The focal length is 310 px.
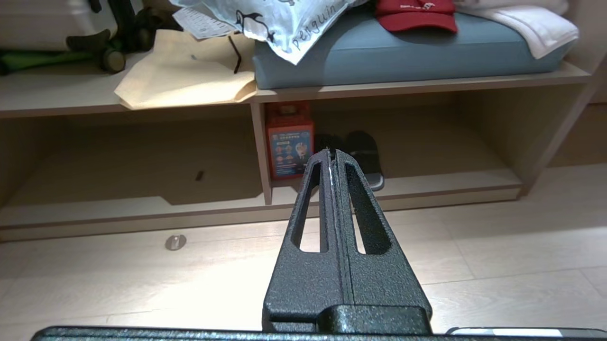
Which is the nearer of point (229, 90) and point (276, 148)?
point (229, 90)

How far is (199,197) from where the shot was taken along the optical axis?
93.1 centimetres

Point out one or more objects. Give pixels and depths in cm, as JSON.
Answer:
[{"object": "shoe shelf", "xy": [450, 187], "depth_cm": 94.6}]

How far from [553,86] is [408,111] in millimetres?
507

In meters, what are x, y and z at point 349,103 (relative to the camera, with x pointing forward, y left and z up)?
(1.260, -0.184, 0.283)

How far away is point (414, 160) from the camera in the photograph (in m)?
1.044

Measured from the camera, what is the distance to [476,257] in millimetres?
850

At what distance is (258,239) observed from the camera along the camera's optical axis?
35.57 inches

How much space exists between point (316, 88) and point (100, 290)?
2.466 feet

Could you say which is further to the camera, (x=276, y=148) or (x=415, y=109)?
(x=415, y=109)

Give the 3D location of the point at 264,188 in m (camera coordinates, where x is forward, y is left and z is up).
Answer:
(0.861, 0.109, -0.042)

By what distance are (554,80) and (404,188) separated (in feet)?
1.469

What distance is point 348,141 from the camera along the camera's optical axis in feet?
3.525

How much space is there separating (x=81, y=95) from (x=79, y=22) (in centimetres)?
15.7

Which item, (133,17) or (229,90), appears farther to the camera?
(133,17)

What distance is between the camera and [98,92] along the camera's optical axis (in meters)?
0.692

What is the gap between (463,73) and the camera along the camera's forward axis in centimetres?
70.7

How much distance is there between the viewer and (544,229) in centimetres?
91.3
